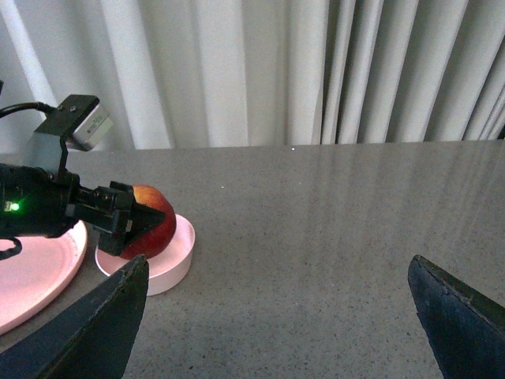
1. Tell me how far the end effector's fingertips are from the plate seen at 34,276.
about 41.0 centimeters
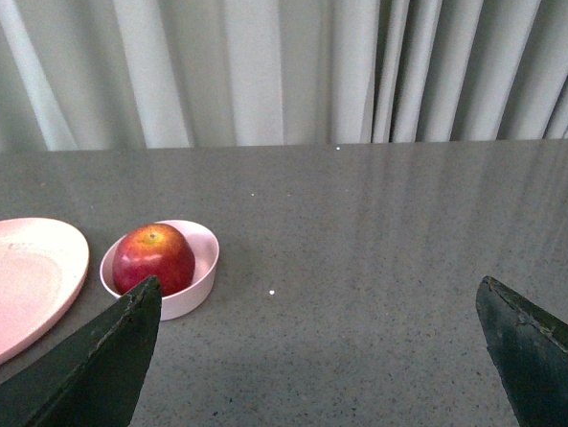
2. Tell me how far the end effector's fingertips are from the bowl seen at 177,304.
about 28.6 centimeters
